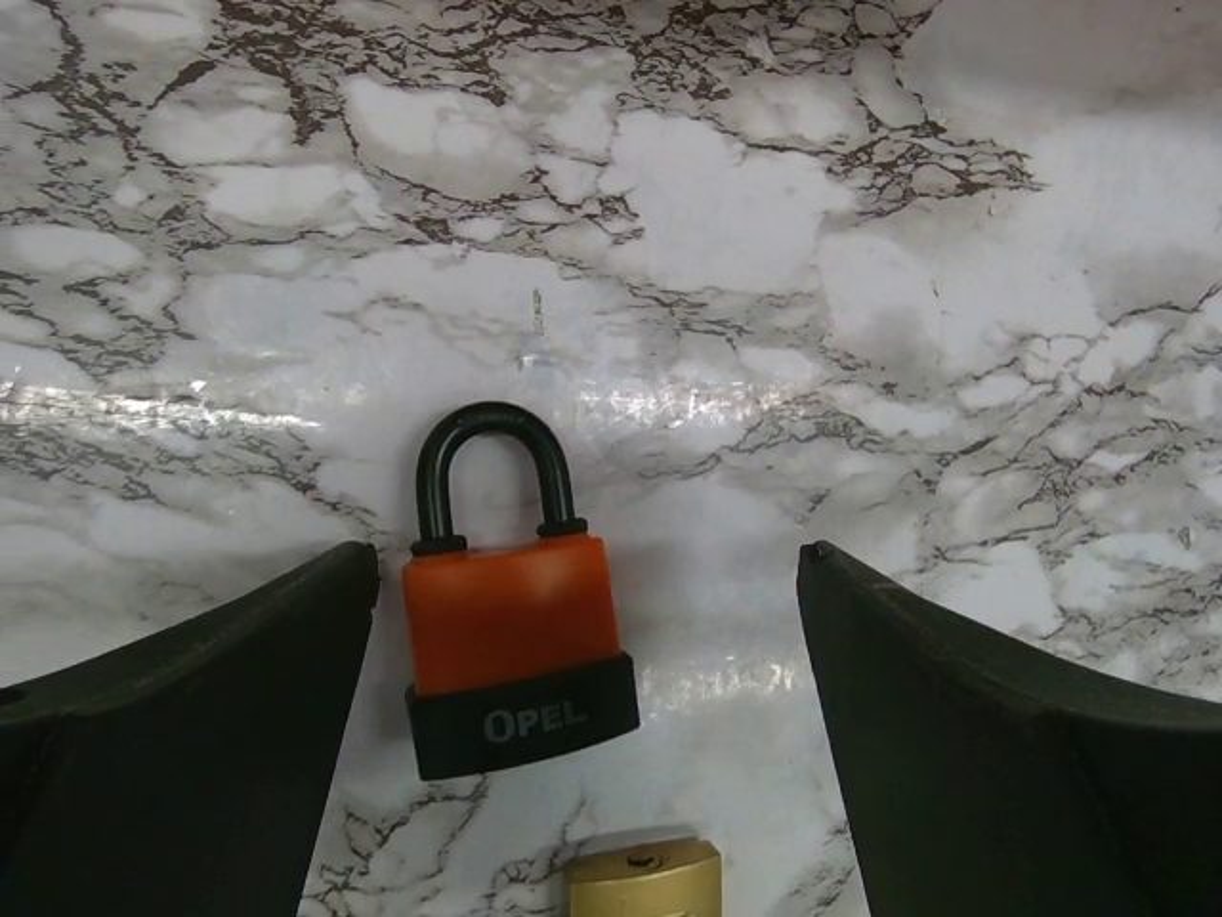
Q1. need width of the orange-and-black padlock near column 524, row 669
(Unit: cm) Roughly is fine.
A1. 4 centimeters

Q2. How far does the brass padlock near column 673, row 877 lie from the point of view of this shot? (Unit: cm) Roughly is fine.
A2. 17 centimeters

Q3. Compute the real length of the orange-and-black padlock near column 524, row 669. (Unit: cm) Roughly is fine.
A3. 7 centimeters

